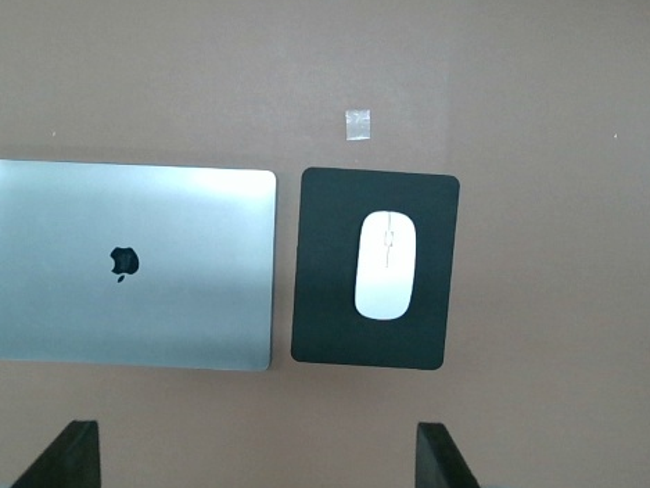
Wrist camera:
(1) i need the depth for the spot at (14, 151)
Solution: Roughly 21.1 in from the viewpoint.
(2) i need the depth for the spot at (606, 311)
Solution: Roughly 23.2 in from the viewpoint.
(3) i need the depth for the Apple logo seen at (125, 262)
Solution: Roughly 21.5 in from the viewpoint.
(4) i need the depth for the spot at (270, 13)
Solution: Roughly 21.0 in from the viewpoint.
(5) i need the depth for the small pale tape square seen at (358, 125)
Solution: Roughly 21.7 in from the viewpoint.
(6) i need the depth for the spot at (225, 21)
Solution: Roughly 20.9 in from the viewpoint.
